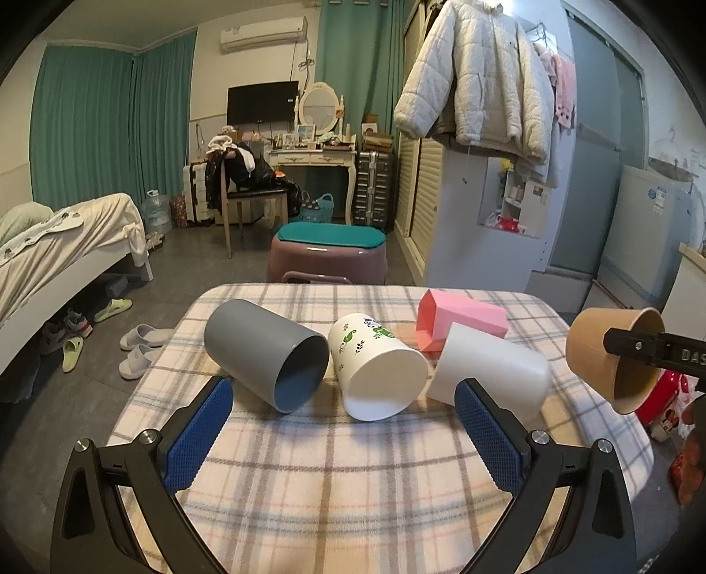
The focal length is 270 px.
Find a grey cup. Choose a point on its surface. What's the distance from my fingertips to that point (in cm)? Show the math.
Where the fingertips would meet: pixel (342, 373), depth ≈ 13.1 cm
Grey cup: pixel (265, 349), depth ≈ 19.2 cm
Ahead = object depth - fingertip depth = 19.2 - 13.1 = 6.1 cm
Right of the fingertips ≈ -5.6 cm
Down from the fingertips ≈ -0.1 cm
Straight-line distance = √(ahead² + right² + down²) = √(6.1² + (-5.6)² + (-0.1)²) = 8.3 cm
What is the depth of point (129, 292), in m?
1.300
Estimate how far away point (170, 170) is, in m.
2.472
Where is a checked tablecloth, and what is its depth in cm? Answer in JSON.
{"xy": [344, 477], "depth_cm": 16.7}
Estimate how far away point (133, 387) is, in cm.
75.9
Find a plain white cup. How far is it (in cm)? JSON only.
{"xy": [494, 371], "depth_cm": 18.1}
